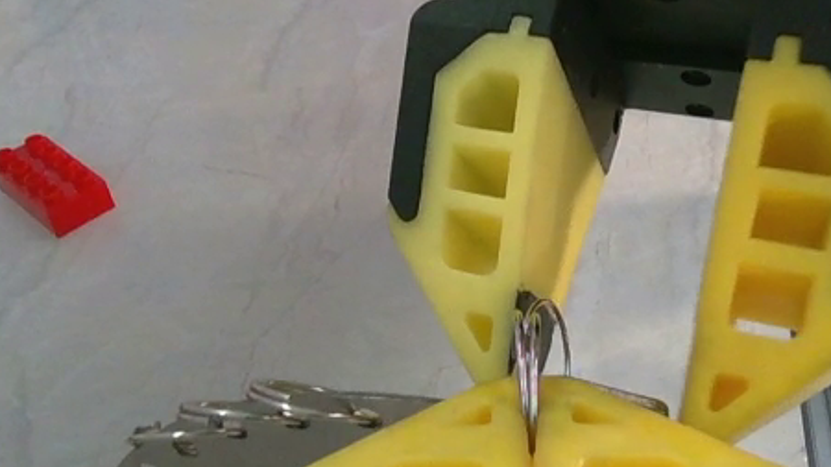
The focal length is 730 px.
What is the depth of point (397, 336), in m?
0.337
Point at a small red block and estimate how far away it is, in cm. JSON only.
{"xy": [50, 185], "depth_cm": 37.3}
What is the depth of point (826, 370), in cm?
10.0
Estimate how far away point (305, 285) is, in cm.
35.7
